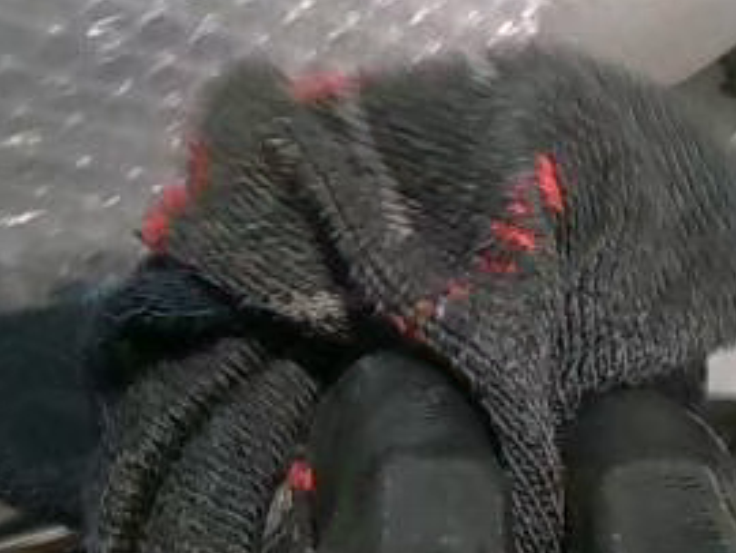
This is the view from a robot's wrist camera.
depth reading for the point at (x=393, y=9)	198 mm
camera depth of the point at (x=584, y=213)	98 mm
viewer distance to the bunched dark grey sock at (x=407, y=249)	96 mm
